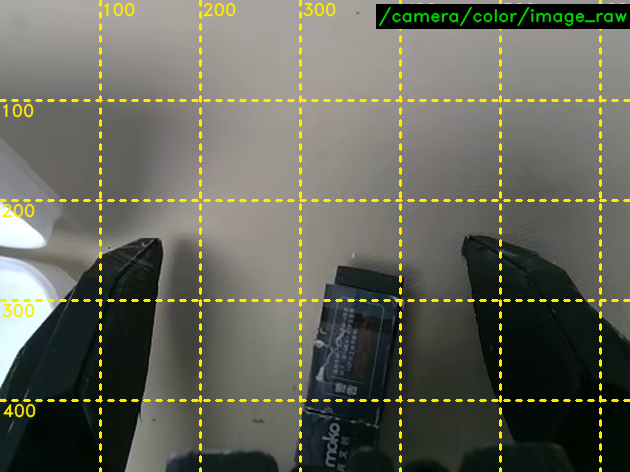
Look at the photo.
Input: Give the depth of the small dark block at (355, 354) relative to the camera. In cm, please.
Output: 10.5
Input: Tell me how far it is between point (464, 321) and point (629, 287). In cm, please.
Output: 3.4
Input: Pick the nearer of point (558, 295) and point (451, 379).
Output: point (558, 295)
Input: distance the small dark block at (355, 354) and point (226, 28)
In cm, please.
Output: 8.8
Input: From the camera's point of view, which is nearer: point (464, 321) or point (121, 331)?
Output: point (121, 331)
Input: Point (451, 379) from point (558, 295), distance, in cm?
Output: 3.3
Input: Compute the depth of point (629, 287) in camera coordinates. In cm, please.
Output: 11.3
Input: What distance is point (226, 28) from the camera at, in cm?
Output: 13.3
